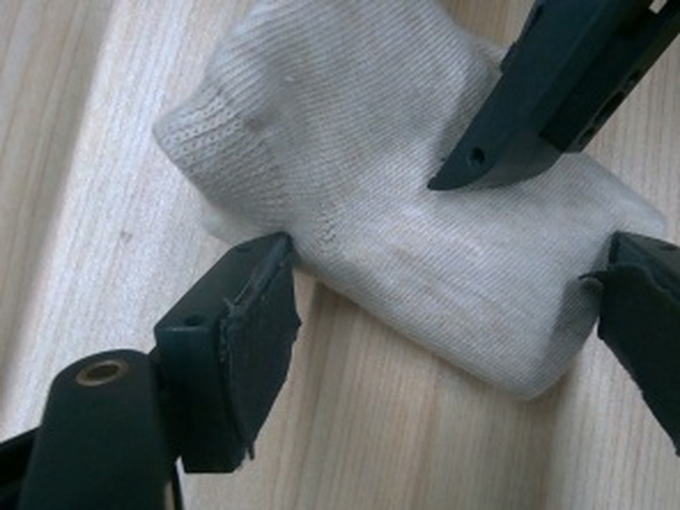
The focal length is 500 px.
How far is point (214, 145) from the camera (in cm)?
7.2
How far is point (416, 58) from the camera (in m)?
0.078
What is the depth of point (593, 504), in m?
0.113
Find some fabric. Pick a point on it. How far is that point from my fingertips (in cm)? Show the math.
Where the fingertips would meet: at (435, 254), depth ~ 10.8 cm
Fabric: at (320, 122), depth ~ 7.5 cm
Ahead = object depth - fingertip depth = 7.5 - 10.8 = -3.3 cm
Right of the fingertips ~ -1.9 cm
Down from the fingertips ~ -1.8 cm
Straight-line distance = sqrt(ahead**2 + right**2 + down**2) = sqrt((-3.3)**2 + (-1.9)**2 + (-1.8)**2) = 4.2 cm
